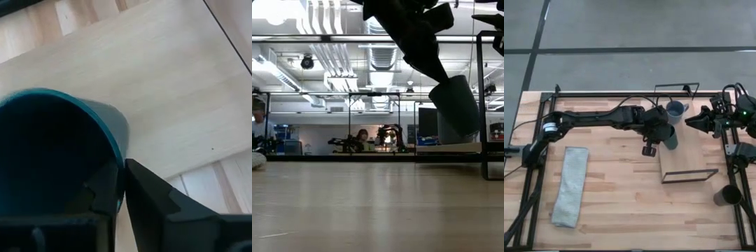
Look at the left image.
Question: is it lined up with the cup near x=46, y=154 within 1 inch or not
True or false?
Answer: false

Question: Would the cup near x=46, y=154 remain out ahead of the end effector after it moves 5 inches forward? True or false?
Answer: false

